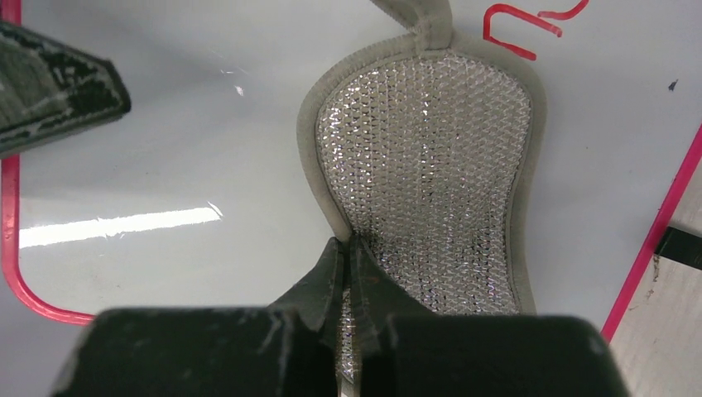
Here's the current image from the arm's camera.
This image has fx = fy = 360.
[request] camera to the spot at (229, 208) distance pls
(Unit: millimetres) No need to be exact. Reply in plain English.
[reply] Maybe 165 millimetres.
[request] Say the depth of the spot at (135, 224). (Unit: millimetres) No need to be exact. Reply in plain English.
[reply] The depth is 167 millimetres.
[request] What's the range from the camera to the spot at (607, 231) in millimetres? No need to be exact. Reply in plain English.
[reply] Depth: 174 millimetres.
[request] In terms of distance to the camera, which is greater: the spot at (108, 360) or the spot at (668, 197)? Reply in plain English.
[reply] The spot at (668, 197) sits farther back.
[request] How far away from the viewer does the spot at (243, 372) sit in millimetres? No need to be exact. Reply in plain English.
[reply] I'd say 30 millimetres.
[request] How far is the spot at (108, 145) from me, looking through this camera in millimetres? No need to be exact. Reply in plain English.
[reply] That's 158 millimetres.
